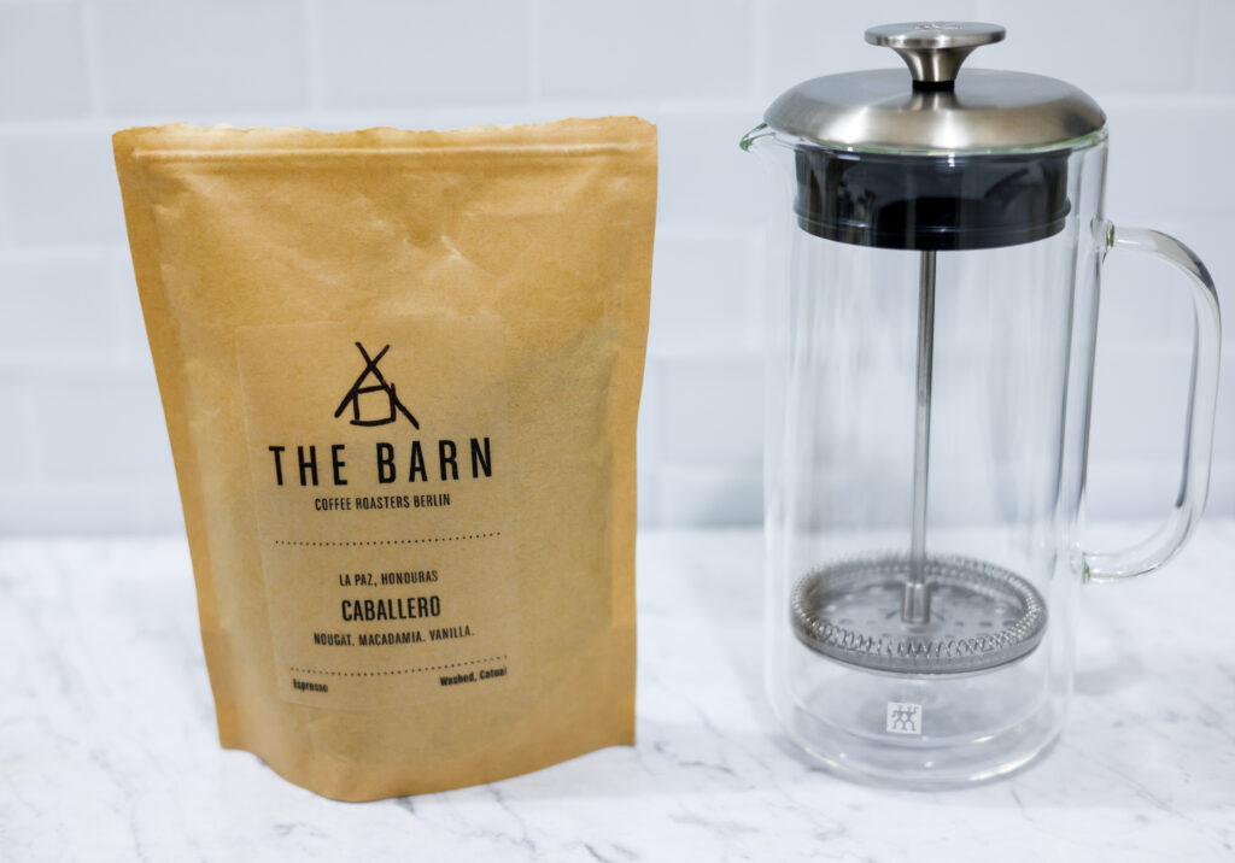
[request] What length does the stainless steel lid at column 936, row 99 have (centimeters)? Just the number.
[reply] 8.7
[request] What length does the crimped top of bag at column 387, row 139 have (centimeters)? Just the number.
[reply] 14.9
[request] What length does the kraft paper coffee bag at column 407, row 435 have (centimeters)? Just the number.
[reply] 18.7
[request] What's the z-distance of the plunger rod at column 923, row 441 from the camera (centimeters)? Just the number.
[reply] 59.9
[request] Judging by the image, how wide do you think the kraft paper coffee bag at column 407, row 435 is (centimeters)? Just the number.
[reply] 13.0
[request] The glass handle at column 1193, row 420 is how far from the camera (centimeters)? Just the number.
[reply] 59.0
